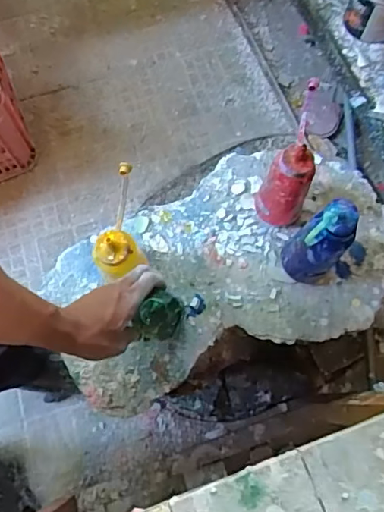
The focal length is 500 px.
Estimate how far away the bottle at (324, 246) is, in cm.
67.3
